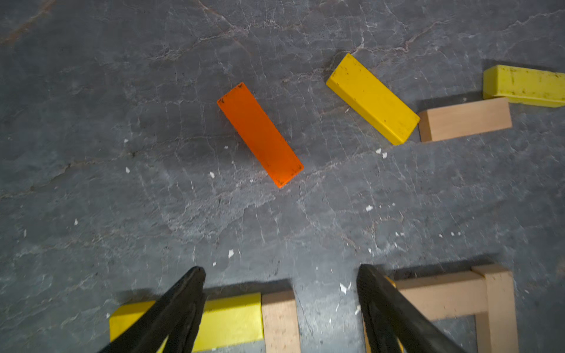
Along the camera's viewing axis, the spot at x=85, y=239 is 0.166 metres out.
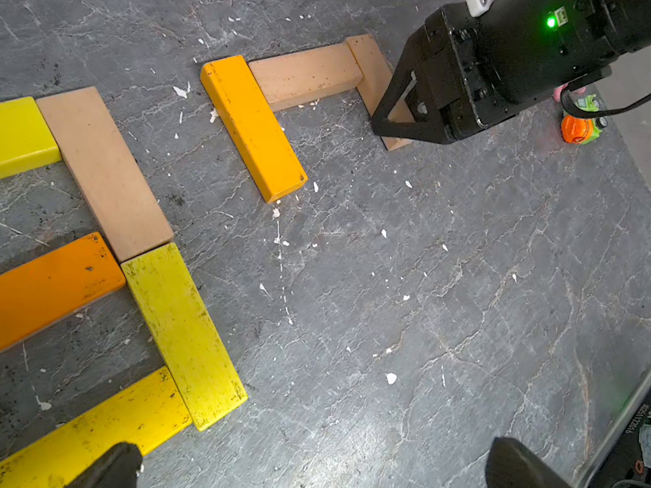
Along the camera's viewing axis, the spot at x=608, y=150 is 0.472 metres out.
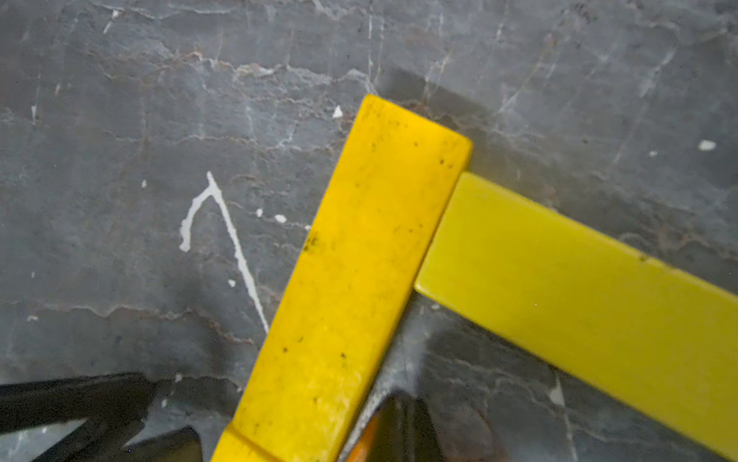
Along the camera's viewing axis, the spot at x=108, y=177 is 0.136 metres out.
